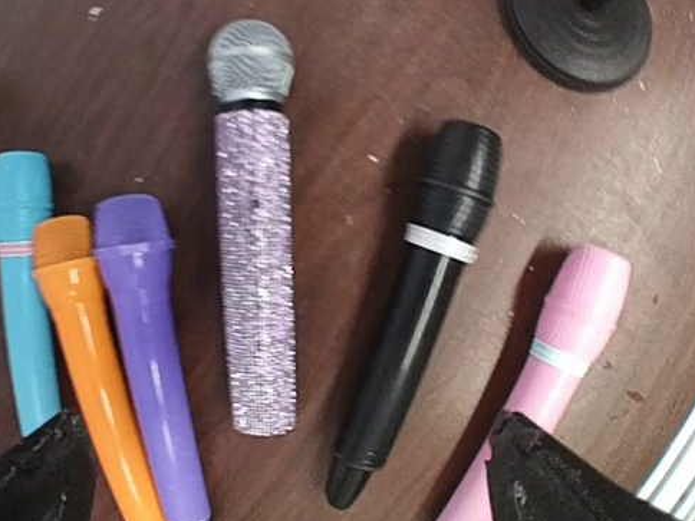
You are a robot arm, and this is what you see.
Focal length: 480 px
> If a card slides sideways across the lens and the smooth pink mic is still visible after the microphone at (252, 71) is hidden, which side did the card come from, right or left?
left
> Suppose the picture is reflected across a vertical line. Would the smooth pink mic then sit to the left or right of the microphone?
left
